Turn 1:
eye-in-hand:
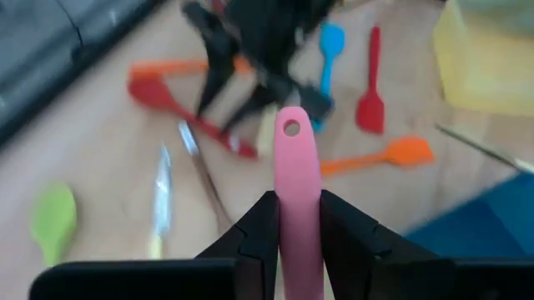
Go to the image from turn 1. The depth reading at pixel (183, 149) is 33.6 cm.
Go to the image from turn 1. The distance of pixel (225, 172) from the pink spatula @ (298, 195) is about 23.8 cm.
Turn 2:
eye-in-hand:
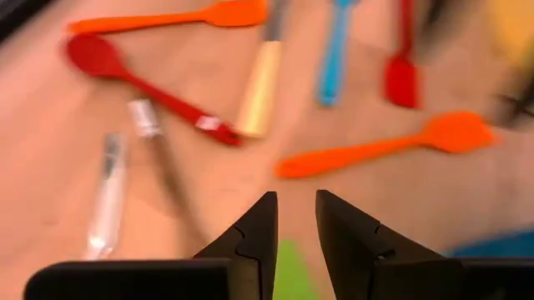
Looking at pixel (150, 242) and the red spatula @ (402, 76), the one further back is the red spatula @ (402, 76).
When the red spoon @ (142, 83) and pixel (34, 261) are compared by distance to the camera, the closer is pixel (34, 261).
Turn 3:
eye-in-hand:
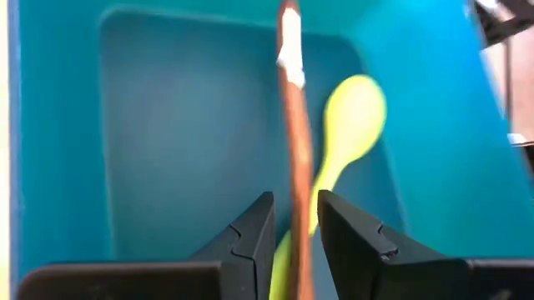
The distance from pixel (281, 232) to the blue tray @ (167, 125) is 7.9 cm.
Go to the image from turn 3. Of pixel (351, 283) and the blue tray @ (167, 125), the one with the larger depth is the blue tray @ (167, 125).
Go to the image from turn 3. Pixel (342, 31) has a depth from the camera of 18.7 cm.
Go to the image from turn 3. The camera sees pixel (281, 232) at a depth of 13.8 cm.
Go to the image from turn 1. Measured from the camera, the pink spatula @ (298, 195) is 9.9 cm away.
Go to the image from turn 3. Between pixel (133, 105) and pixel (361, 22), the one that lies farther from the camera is pixel (361, 22).
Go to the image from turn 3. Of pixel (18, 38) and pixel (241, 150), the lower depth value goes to pixel (18, 38).
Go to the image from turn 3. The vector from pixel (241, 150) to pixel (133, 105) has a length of 5.8 cm.
